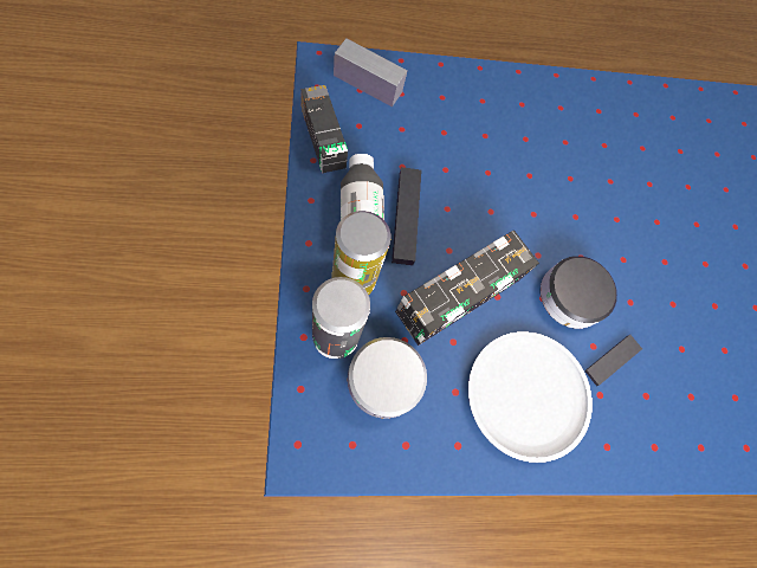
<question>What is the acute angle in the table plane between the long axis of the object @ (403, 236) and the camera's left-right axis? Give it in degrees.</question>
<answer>85 degrees</answer>
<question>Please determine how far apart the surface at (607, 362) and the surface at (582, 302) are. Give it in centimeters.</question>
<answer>8.1 cm</answer>
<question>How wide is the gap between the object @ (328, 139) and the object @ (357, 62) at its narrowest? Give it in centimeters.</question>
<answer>4.9 cm</answer>
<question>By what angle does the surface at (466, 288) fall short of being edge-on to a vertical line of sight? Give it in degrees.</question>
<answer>90 degrees</answer>
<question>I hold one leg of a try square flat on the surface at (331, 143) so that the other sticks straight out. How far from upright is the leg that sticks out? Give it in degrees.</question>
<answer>0 degrees</answer>
